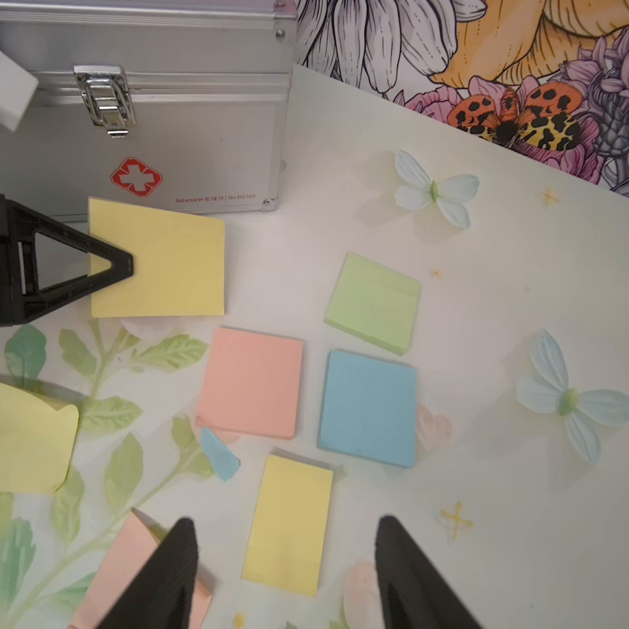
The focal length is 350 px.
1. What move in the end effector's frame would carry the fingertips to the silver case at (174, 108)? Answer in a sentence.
In the tool frame, the offset from the fingertips to the silver case at (174, 108) is 3.1 inches to the left, 4.2 inches up and 8.5 inches forward.
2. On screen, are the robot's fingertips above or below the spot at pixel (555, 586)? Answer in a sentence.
In the picture, the robot's fingertips are above the spot at pixel (555, 586).
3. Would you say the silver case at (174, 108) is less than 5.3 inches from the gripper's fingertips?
no
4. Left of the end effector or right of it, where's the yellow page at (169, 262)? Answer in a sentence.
In the photo, the yellow page at (169, 262) is found to the left of the gripper.
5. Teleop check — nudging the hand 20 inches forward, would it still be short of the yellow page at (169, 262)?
no
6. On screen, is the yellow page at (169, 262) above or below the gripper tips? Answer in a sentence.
The yellow page at (169, 262) appears above the gripper tips in the shot.
